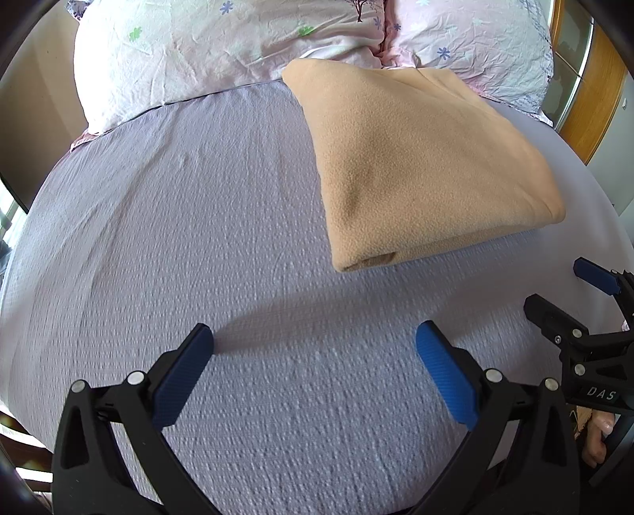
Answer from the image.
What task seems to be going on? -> Someone seems to be folding or arranging a tan blanket on a bed using hand-held grippers.
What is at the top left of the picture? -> It is a pillow in a pale, patterned pillowcase.
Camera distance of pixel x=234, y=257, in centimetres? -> 12.7
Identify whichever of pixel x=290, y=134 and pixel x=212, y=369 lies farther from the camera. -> pixel x=290, y=134
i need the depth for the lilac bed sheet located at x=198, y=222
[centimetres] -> 13.8
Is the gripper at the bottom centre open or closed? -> The gripper is open, with its two fingers spread apart.
